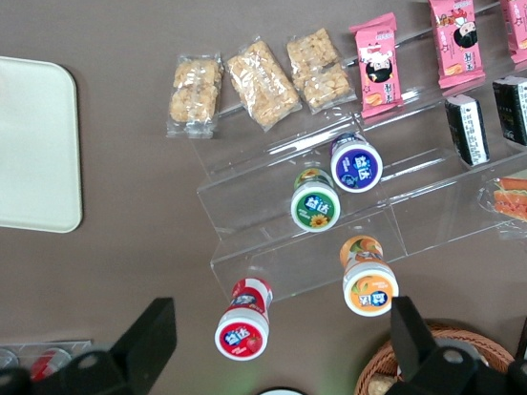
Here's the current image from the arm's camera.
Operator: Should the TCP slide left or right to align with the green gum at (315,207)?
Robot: right
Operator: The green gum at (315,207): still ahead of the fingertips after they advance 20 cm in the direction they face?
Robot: yes
